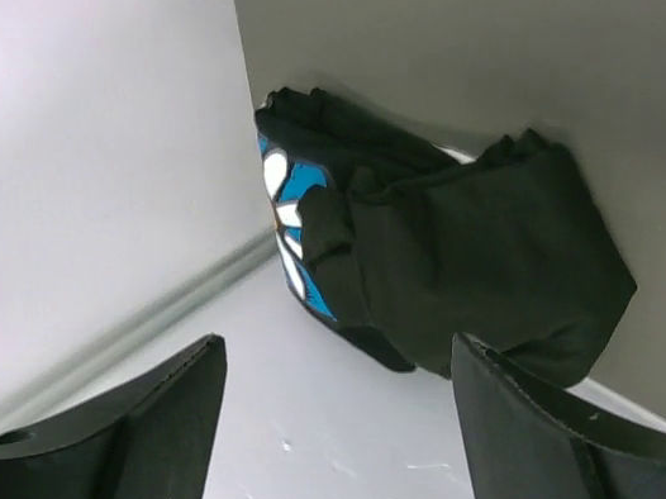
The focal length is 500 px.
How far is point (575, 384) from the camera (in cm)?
39.0
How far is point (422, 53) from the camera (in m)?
0.356
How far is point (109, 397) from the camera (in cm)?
9.6
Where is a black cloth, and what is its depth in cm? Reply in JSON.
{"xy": [429, 248], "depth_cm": 31.4}
